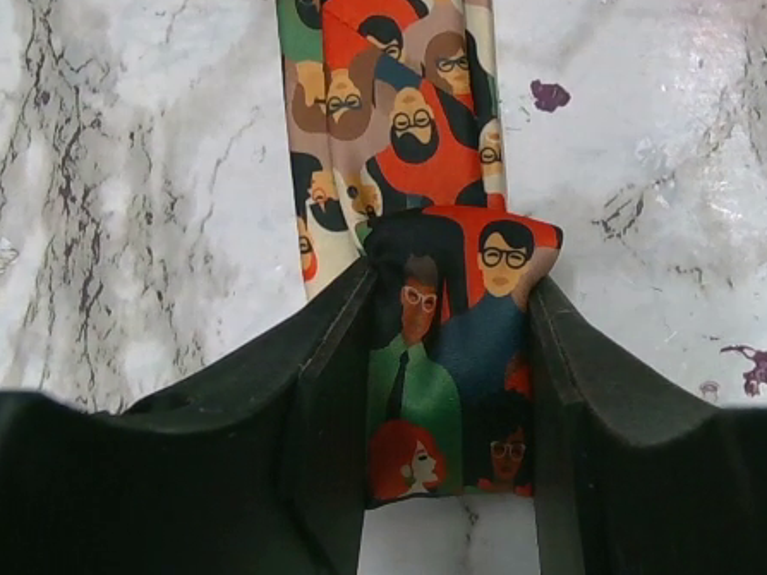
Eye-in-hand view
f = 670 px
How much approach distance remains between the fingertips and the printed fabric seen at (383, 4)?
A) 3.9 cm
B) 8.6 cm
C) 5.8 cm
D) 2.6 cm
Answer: C) 5.8 cm
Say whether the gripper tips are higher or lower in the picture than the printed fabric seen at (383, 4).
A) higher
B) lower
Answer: B) lower
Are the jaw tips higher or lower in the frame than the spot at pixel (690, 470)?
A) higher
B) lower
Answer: A) higher
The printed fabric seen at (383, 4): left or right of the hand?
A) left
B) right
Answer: A) left
